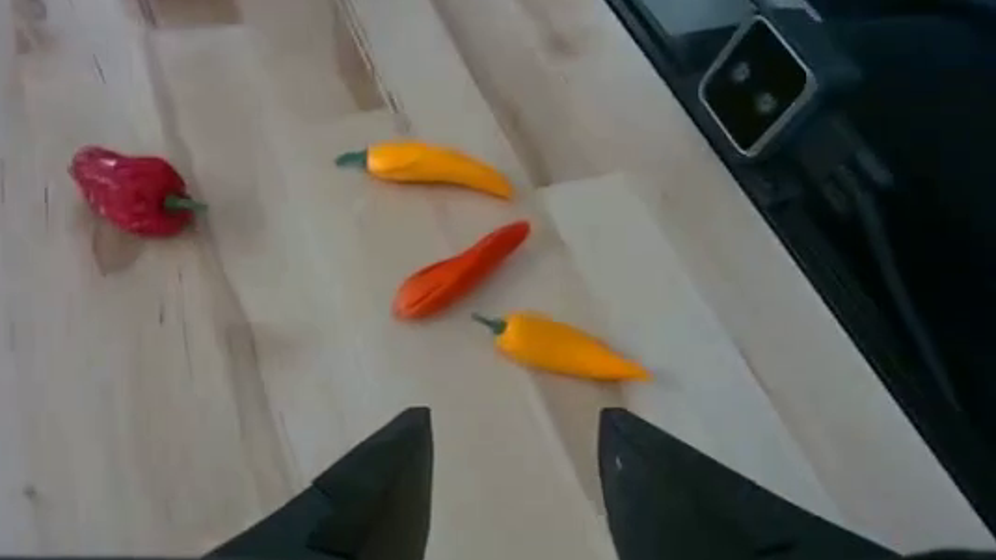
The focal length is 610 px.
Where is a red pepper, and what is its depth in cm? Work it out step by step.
Pixel: (129, 190)
Opposite edges: (76, 183), (200, 206)
Apparent span = √((200 − 76)² + (206 − 183)²) = 126 px
Actual span ≈ 4.0 cm
Distance = focal length × actual span / apparent span = 610 × 4.0 / 126 = 19.4 cm
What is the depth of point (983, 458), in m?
0.223
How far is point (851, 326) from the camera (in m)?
0.239
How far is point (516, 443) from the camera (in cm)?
19.5
